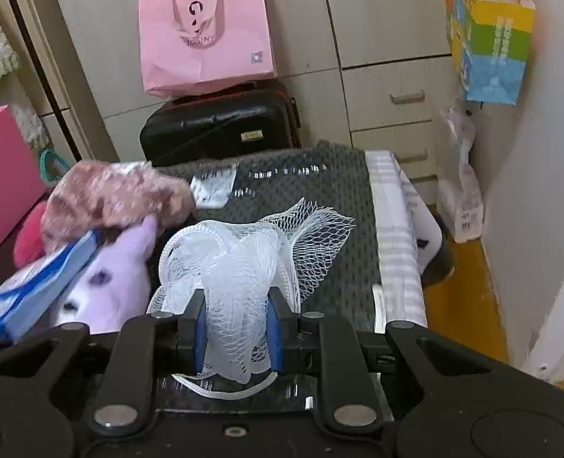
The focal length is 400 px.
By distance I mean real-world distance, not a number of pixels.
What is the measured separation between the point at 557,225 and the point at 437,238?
1.143 feet

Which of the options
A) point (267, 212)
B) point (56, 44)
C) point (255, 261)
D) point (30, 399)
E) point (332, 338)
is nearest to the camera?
point (30, 399)

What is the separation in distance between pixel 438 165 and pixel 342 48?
1.505 feet

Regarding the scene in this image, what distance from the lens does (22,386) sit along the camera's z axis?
5.8 cm

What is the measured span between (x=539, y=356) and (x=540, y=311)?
0.10 meters

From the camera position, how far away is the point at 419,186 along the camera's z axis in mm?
1226

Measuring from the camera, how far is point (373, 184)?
1.018ft

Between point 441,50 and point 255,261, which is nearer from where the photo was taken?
point 255,261

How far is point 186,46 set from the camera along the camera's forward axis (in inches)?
33.56

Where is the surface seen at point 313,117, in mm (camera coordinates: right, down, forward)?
(91, -307, 1097)

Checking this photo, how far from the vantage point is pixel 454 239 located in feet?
3.70

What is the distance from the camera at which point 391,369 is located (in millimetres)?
80

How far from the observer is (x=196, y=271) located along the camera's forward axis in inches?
5.75

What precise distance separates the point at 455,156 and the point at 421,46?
0.30m

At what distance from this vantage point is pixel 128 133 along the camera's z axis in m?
1.13

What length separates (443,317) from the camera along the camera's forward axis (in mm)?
979

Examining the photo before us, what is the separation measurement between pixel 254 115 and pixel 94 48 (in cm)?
53.3

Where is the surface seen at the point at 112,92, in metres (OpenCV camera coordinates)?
(-0.481, -0.393, 1.044)

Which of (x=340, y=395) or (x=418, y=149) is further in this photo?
(x=418, y=149)

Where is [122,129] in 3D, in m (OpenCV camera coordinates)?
(-0.473, -0.297, 1.122)

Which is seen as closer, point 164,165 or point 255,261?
point 255,261

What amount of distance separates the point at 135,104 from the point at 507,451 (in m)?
1.18

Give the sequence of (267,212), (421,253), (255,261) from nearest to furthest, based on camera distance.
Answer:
1. (255,261)
2. (267,212)
3. (421,253)
